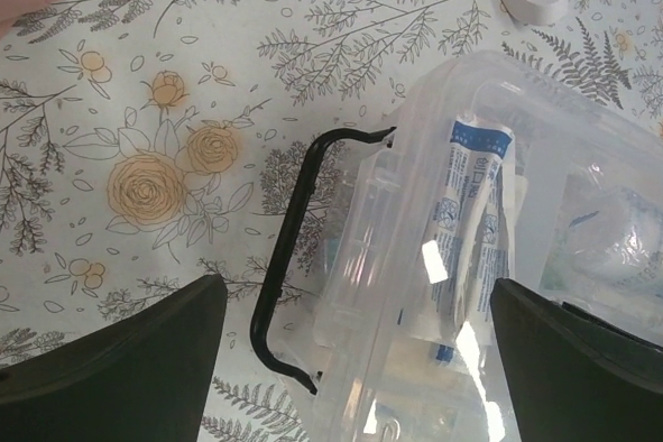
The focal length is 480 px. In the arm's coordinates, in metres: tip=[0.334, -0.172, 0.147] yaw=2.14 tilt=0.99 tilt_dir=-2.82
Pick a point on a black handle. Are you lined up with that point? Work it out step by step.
Black handle: pixel (313, 160)
Spot straight below the gripper: (346, 283)
Offset right in the picture ≈ 0.018 m, after correcting for the viewing angle (in raw pixels, the point is left of the landing spot)
Offset up in the picture ≈ 0.065 m
Picture right, in the arm's axes = (cos(yaw), sin(yaw)) = (cos(2.14), sin(2.14)) = (-0.539, 0.842)
Picture up, in the arm's axes = (-sin(yaw), cos(yaw)) = (-0.842, -0.539)
Move = offset right * picture right + offset up * picture up = 0.018 * (-0.539, 0.842) + 0.065 * (-0.842, -0.539) = (-0.064, -0.020) m
New position = tip + move = (0.334, -0.172) + (-0.064, -0.020) = (0.270, -0.192) m
Distance to move = sqrt((-0.064)^2 + (-0.020)^2) = 0.067 m
Lined up (within 0.02 m)? 0.067 >= 0.02, so no
